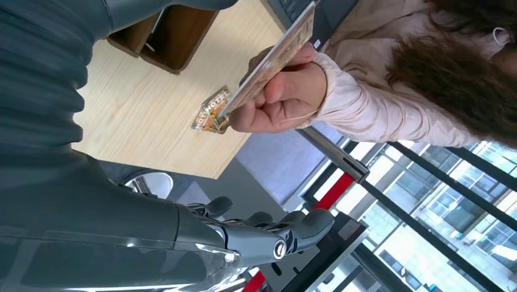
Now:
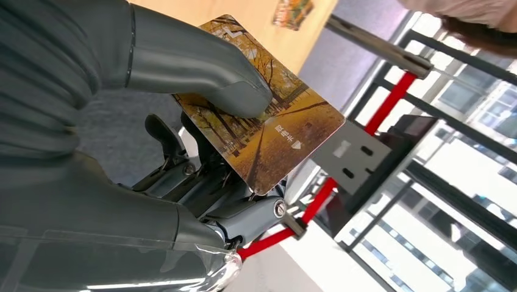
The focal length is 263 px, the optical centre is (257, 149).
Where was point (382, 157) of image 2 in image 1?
[311, 258]
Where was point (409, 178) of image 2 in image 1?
[358, 263]
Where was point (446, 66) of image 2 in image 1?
[397, 159]
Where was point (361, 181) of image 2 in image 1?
[289, 280]
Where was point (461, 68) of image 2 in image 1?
[409, 164]
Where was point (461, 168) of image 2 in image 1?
[407, 260]
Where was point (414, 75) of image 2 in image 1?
[351, 177]
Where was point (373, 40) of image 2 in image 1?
[319, 137]
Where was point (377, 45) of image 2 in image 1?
[322, 142]
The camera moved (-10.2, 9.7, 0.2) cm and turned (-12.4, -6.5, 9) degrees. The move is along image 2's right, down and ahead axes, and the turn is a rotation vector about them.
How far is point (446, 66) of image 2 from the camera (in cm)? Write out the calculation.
Same point in image 1: (397, 159)
Lens distortion: small
Corrected for the turn = (397, 159) rotated by (12.4, 6.5, -9) degrees = (437, 73)
Disparity in x = 437 − 446 = -9 px, too small to triangulate
Depth by eye ≈ 268.2 cm
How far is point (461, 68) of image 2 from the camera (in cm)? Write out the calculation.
Same point in image 1: (409, 164)
Lens distortion: small
Corrected for the turn = (409, 164) rotated by (12.4, 6.5, -9) degrees = (452, 77)
Disparity in x = 452 − 461 = -9 px, too small to triangulate
Depth by eye ≈ 260.6 cm
